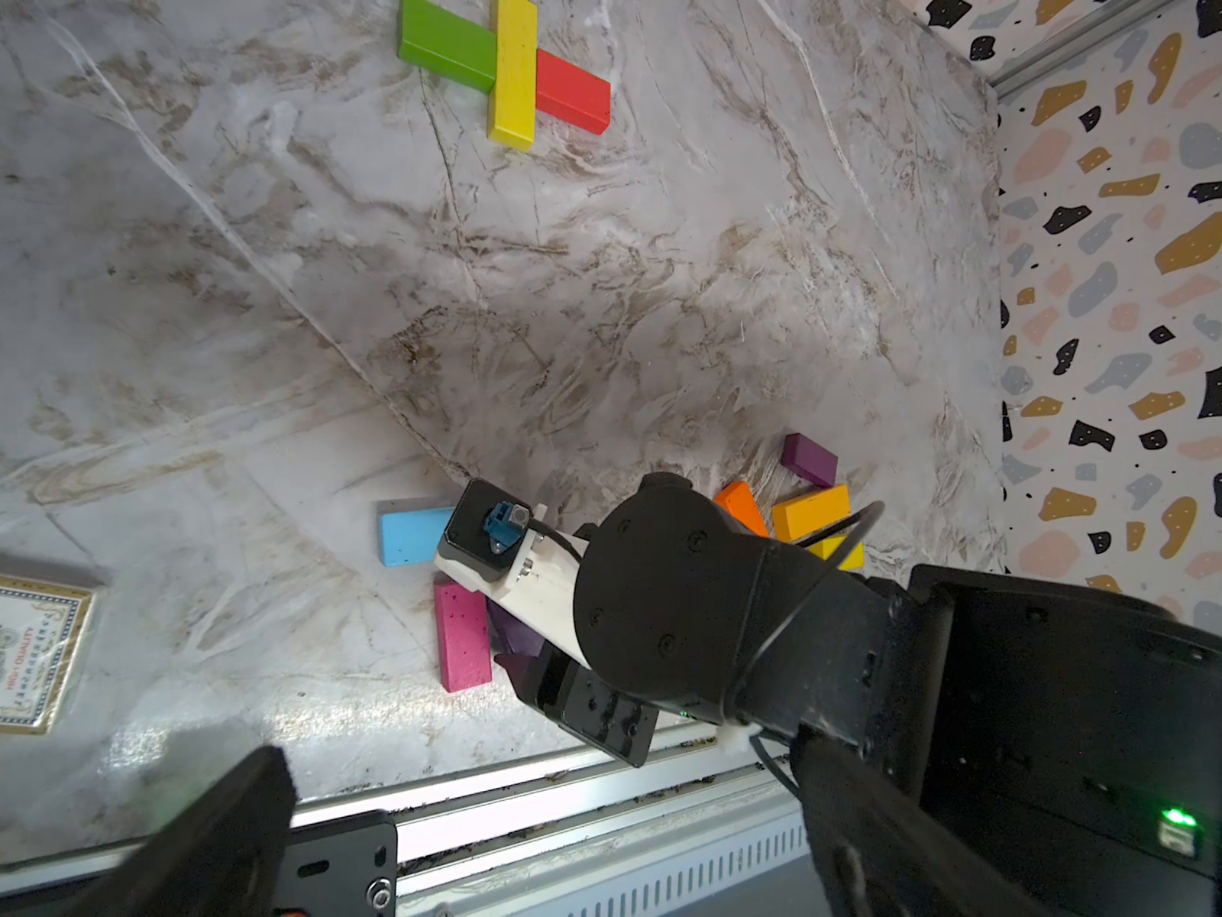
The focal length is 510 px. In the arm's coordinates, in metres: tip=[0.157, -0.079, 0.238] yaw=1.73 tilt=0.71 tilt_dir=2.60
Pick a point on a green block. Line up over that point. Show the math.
Green block: at (445, 43)
Where the gripper would land: (351, 589)
Gap right in the image ≈ 0.046 m
Gap up in the image ≈ 0.310 m
Image right, in the arm's axes = (cos(yaw), sin(yaw)) = (cos(1.73), sin(1.73)) = (-0.159, 0.987)
Image up, in the arm's axes = (-sin(yaw), cos(yaw)) = (-0.987, -0.159)
Move = gap right × image right + gap up × image up = 0.046 × (-0.159, 0.987) + 0.310 × (-0.987, -0.159) = (-0.313, -0.004) m
Goal = tip + move = (0.157, -0.079) + (-0.313, -0.004) = (-0.156, -0.083) m
Length of the move = √((-0.313)² + (-0.004)²) = 0.313 m
Lined up before the move (within 0.02 m)? 0.313 ≥ 0.02, so no
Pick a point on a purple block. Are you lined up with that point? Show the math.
Purple block: at (807, 456)
Where the gripper would land: (351, 589)
Gap right in the image ≈ 0.384 m
Gap up in the image ≈ 0.085 m
Image right, in the arm's axes = (cos(yaw), sin(yaw)) = (cos(1.73), sin(1.73)) = (-0.159, 0.987)
Image up, in the arm's axes = (-sin(yaw), cos(yaw)) = (-0.987, -0.159)
Move = gap right × image right + gap up × image up = 0.384 × (-0.159, 0.987) + 0.085 × (-0.987, -0.159) = (-0.145, 0.365) m
Goal = tip + move = (0.157, -0.079) + (-0.145, 0.365) = (0.012, 0.286) m
Length of the move = √((-0.145)² + 0.365²) = 0.393 m
Lined up (within 0.02 m)? 0.393 ≥ 0.02, so no
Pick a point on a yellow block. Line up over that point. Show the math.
Yellow block: at (517, 59)
Where the gripper would land: (351, 589)
Gap right in the image ≈ 0.094 m
Gap up in the image ≈ 0.319 m
Image right, in the arm's axes = (cos(yaw), sin(yaw)) = (cos(1.73), sin(1.73)) = (-0.159, 0.987)
Image up, in the arm's axes = (-sin(yaw), cos(yaw)) = (-0.987, -0.159)
Move = gap right × image right + gap up × image up = 0.094 × (-0.159, 0.987) + 0.319 × (-0.987, -0.159) = (-0.330, 0.042) m
Goal = tip + move = (0.157, -0.079) + (-0.330, 0.042) = (-0.173, -0.037) m
Length of the move = √((-0.330)² + 0.042²) = 0.333 m
Lined up before the move (within 0.02 m)? 0.333 ≥ 0.02, so no
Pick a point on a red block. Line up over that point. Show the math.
Red block: at (573, 93)
Where the gripper would land: (351, 589)
Gap right in the image ≈ 0.136 m
Gap up in the image ≈ 0.312 m
Image right, in the arm's axes = (cos(yaw), sin(yaw)) = (cos(1.73), sin(1.73)) = (-0.159, 0.987)
Image up, in the arm's axes = (-sin(yaw), cos(yaw)) = (-0.987, -0.159)
Move = gap right × image right + gap up × image up = 0.136 × (-0.159, 0.987) + 0.312 × (-0.987, -0.159) = (-0.330, 0.085) m
Goal = tip + move = (0.157, -0.079) + (-0.330, 0.085) = (-0.173, 0.006) m
Length of the move = √((-0.330)² + 0.085²) = 0.341 m
Lined up before the move (within 0.02 m)? 0.341 ≥ 0.02, so no
